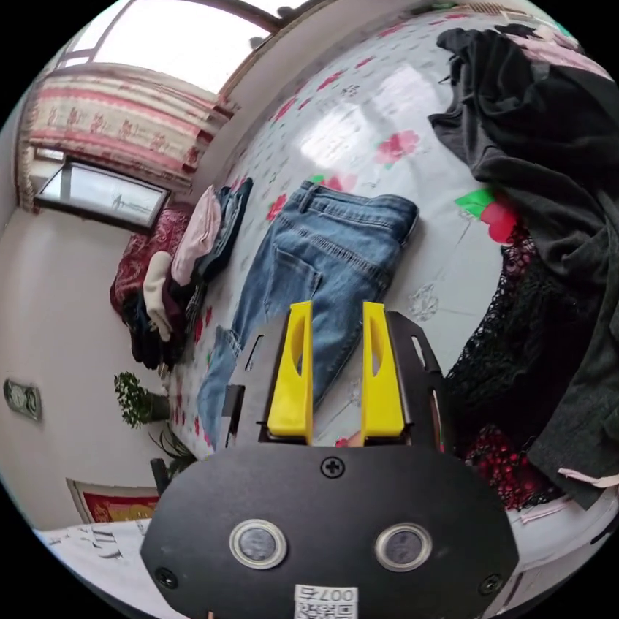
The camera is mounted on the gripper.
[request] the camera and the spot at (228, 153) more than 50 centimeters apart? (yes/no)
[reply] Yes.
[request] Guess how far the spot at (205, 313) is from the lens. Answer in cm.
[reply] 77 centimeters.
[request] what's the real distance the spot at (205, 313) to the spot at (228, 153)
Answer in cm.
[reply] 139 centimeters.
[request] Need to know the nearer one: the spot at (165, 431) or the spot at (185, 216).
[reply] The spot at (165, 431).
